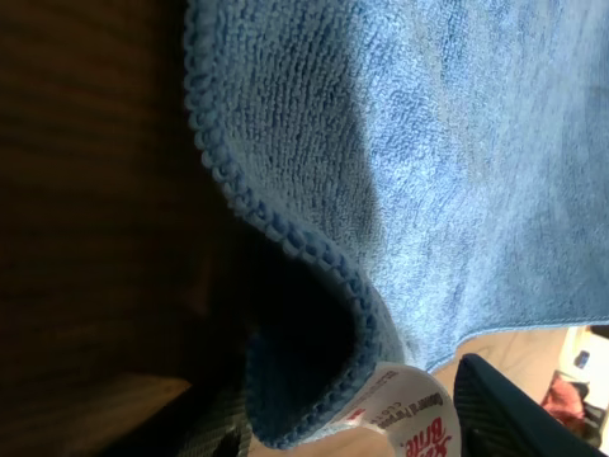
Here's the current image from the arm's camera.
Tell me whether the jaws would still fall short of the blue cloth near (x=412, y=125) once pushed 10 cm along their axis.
no
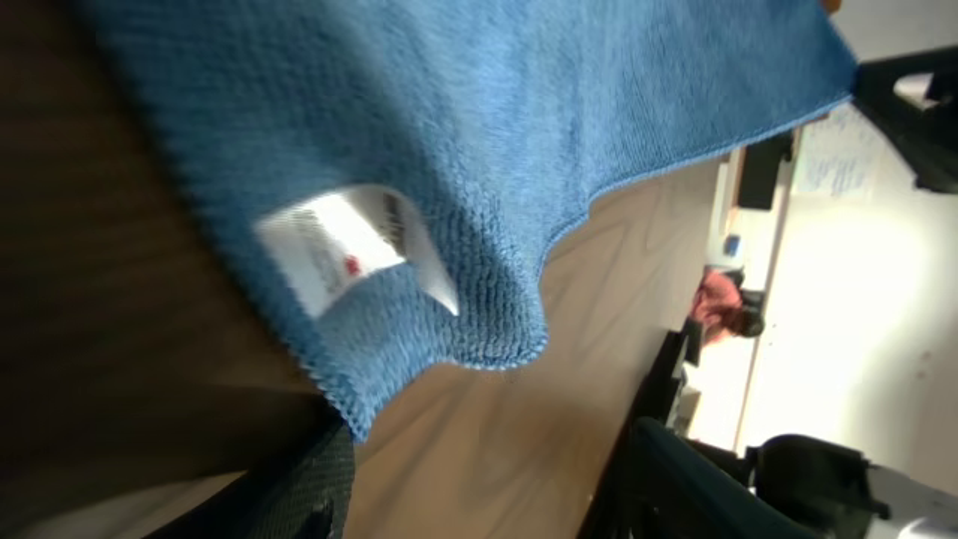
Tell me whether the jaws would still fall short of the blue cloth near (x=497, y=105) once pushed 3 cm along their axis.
yes
